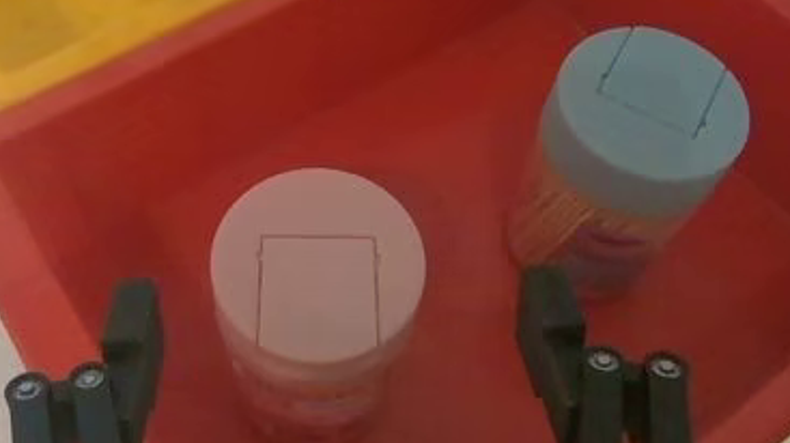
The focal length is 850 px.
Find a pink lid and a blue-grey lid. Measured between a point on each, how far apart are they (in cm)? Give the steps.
Pink lid: at (317, 256), depth ≈ 19.2 cm
Blue-grey lid: at (649, 117), depth ≈ 21.3 cm
Gap in the image plane ≈ 9.0 cm
Depth gap = 21.3 − 19.2 = 2.1 cm
Distance = √(gap in the image plane² + depth gap²) = √(9.0² + 2.1²) = 9.2 cm
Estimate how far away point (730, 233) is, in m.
0.282
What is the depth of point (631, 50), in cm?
22.3
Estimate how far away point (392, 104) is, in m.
0.314
